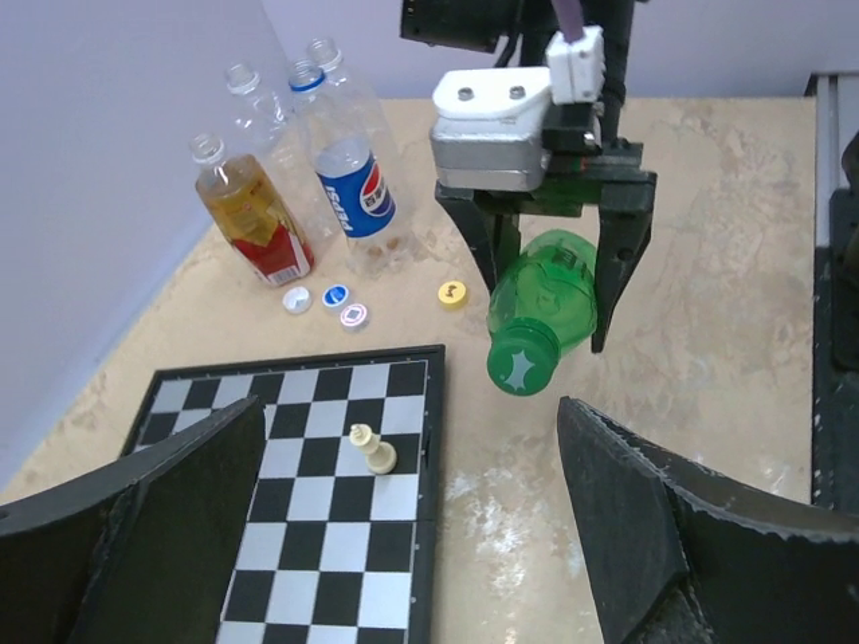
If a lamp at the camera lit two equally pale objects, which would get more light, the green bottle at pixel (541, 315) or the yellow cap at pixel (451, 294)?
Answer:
the green bottle
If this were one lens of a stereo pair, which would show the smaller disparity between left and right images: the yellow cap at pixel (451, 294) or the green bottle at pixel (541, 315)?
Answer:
the yellow cap
